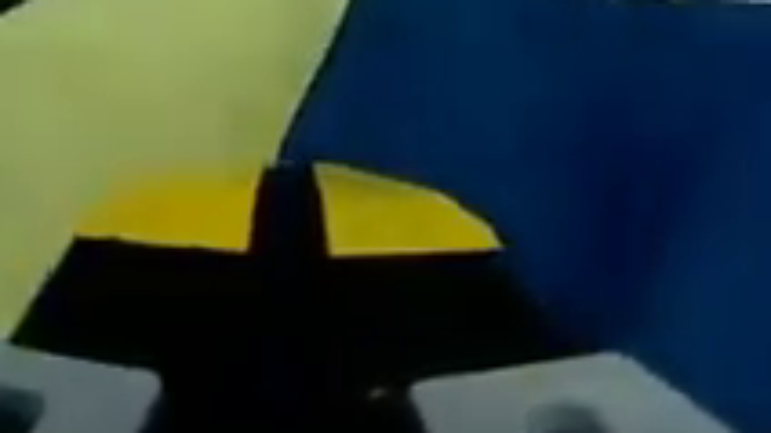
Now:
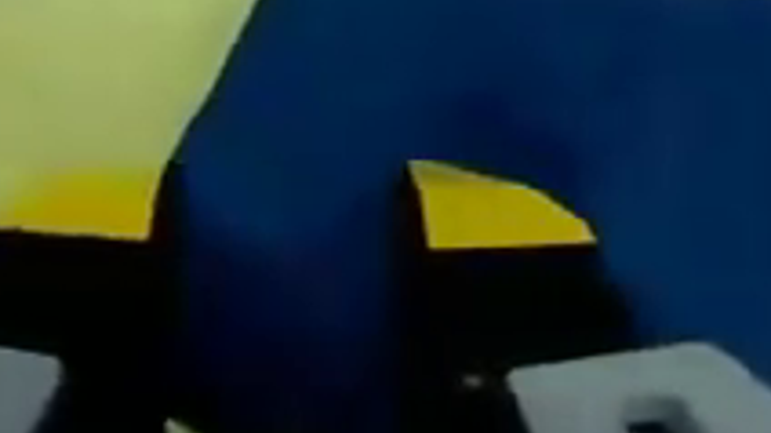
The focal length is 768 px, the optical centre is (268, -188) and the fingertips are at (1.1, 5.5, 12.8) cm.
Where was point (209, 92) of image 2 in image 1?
[298, 108]
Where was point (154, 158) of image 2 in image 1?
[246, 172]
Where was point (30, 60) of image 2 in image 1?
[104, 83]
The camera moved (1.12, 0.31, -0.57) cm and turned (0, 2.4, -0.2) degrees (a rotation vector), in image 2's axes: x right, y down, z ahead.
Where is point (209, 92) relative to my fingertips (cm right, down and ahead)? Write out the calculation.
Match in image 1: (298, 108)
Lens distortion: too large to triangulate
Depth ≈ 15.0 cm
Right of the camera ≈ -1.2 cm
Down from the camera ≈ 5.8 cm
From the fingertips = (right, down, depth) − fingertips = (-1.2, 5.8, 15.0) − (1.1, 5.5, 12.8) = (-2.3, 0.3, 2.2) cm
Between the fingers? no
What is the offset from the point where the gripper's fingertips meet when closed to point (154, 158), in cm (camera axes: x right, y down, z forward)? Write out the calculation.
Match in image 1: (246, 172)
Lens distortion: too large to triangulate
Depth ≈ 14.4 cm
Right of the camera ≈ -2.3 cm
Down from the camera ≈ 7.0 cm
From the fingertips = (right, down, depth) − fingertips = (-2.3, 7.0, 14.4) − (1.1, 5.5, 12.8) = (-3.4, 1.5, 1.6) cm
Between the fingers? no
